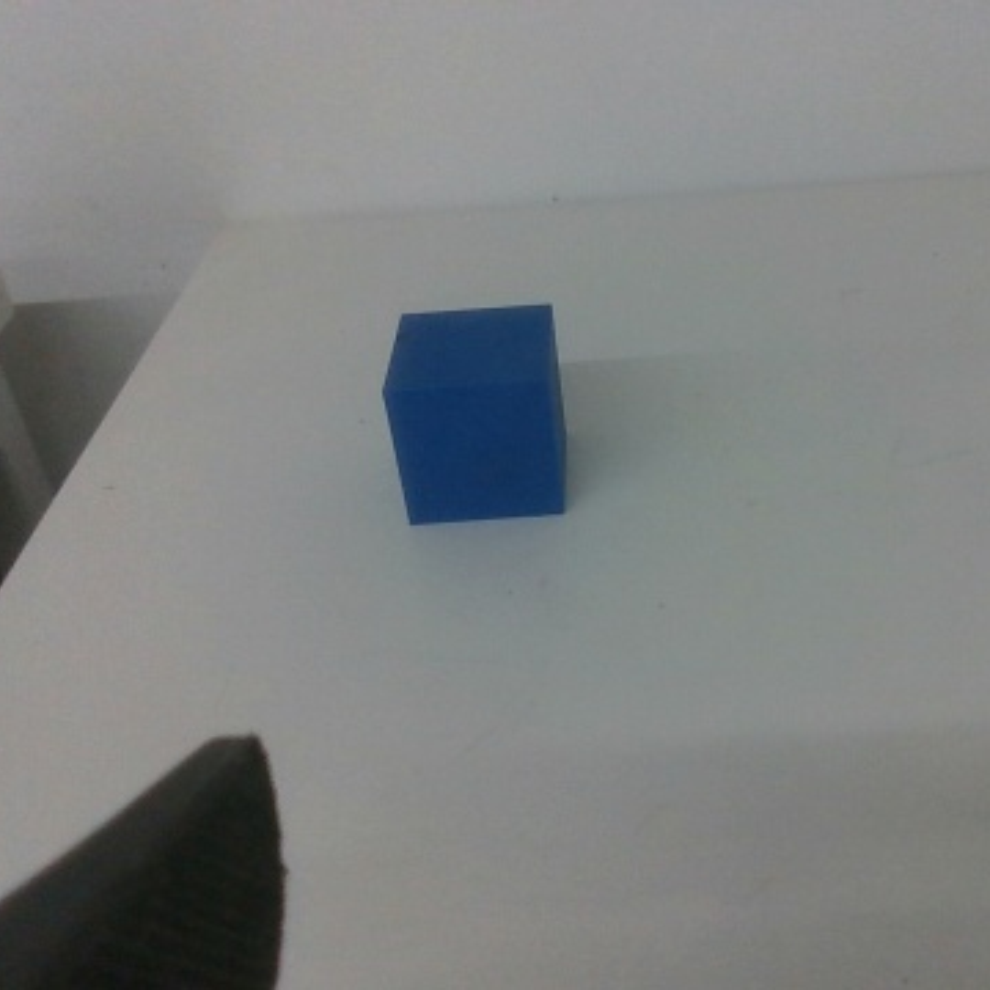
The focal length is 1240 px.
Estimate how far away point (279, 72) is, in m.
0.571
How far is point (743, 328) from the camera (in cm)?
49.8
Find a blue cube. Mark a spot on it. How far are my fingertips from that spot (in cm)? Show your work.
Where the fingertips would meet: pixel (661, 820), depth ≈ 11.9 cm
Blue cube: pixel (479, 413), depth ≈ 37.2 cm
Forward = object depth − fingertip depth = 37.2 − 11.9 = 25.3 cm
Right of the fingertips ≈ -4.6 cm
Down from the fingertips ≈ -5.6 cm
Straight-line distance = √(forward² + right² + down²) = √(25.3² + (-4.6)² + (-5.6)²) = 26.3 cm
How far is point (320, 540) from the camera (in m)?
0.394
